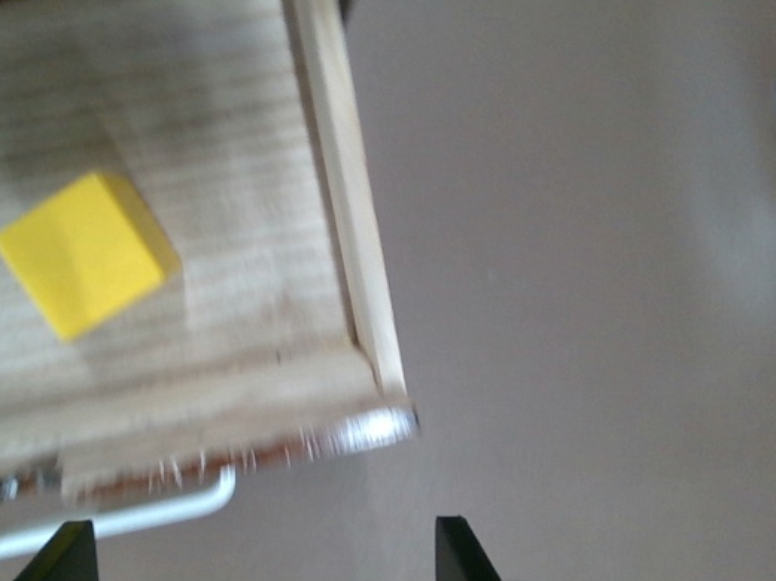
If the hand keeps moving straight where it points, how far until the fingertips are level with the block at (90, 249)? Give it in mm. about 65 millimetres
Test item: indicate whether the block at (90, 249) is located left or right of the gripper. left
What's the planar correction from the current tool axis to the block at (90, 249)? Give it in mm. left: 70 millimetres / up: 79 millimetres
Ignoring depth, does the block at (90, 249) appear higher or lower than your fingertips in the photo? higher
